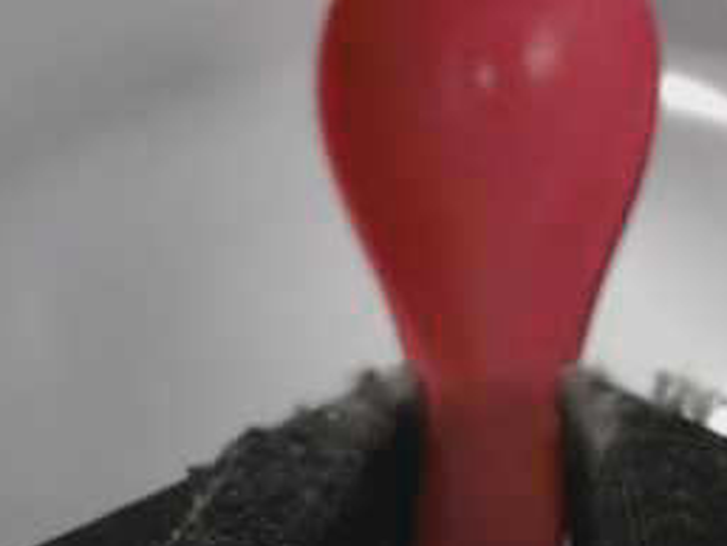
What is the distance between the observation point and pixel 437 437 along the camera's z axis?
5.74 inches

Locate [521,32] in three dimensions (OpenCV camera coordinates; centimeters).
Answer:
(1.5, -2.3, 17.7)

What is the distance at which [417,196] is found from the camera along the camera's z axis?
0.165 m

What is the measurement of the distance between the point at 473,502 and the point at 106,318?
0.338 ft

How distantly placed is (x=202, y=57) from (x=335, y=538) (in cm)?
13.6

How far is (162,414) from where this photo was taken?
0.780ft

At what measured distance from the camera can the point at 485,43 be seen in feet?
0.578

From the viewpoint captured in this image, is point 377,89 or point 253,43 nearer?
point 377,89

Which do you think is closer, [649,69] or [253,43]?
[649,69]

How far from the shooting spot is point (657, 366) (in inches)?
9.42

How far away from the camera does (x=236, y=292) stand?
24.3 centimetres

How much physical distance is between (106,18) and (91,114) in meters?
0.012

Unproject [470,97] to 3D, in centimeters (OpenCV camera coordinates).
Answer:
(1.0, -1.6, 17.2)

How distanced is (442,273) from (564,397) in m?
0.018

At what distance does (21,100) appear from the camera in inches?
8.77

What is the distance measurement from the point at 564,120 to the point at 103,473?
89 millimetres

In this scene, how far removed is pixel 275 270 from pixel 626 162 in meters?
0.086

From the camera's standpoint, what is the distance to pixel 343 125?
6.74 inches

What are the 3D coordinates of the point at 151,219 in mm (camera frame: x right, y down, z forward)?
(-27, -7, 239)

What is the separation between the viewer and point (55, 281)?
231mm

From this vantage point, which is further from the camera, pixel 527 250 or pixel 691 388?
pixel 691 388
